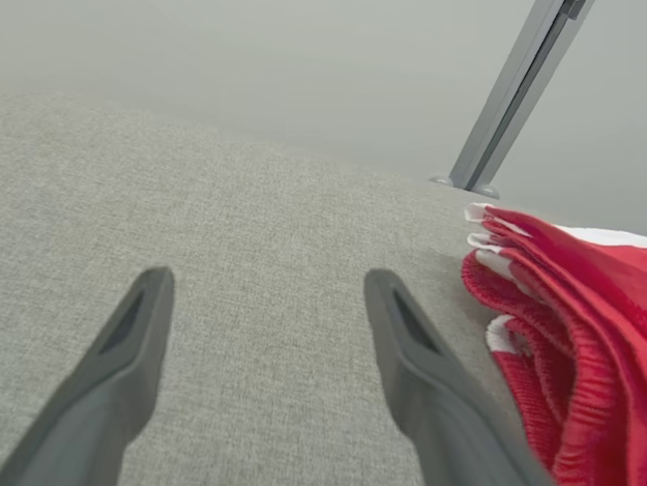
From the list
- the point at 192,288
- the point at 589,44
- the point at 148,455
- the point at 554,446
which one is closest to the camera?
the point at 148,455

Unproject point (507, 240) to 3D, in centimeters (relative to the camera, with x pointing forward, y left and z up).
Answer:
(23.7, -8.4, 0.1)

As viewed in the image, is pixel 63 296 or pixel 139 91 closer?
pixel 63 296

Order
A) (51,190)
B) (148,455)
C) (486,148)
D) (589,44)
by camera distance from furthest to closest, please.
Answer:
(486,148), (589,44), (51,190), (148,455)

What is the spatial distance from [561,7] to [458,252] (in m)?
0.448

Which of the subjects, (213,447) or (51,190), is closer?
(213,447)

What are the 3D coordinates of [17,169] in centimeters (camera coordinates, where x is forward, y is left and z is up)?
(26.8, 16.8, 4.1)

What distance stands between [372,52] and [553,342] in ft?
1.629

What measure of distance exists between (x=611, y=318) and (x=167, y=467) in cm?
15.9

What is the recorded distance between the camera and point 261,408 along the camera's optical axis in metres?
0.188

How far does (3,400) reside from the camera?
163mm

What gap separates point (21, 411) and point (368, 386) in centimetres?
12.8

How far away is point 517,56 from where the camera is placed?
2.065ft

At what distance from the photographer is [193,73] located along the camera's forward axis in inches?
25.67

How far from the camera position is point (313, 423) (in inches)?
7.43

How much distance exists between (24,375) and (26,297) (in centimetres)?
3.9

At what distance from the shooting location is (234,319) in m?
0.219

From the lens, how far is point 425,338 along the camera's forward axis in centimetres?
8.8

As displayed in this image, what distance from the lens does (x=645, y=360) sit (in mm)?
168

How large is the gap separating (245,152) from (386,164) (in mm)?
381

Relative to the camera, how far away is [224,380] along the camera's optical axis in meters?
0.193

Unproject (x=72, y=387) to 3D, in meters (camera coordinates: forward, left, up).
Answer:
(0.072, 0.037, -0.021)

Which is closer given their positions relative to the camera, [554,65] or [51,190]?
[51,190]
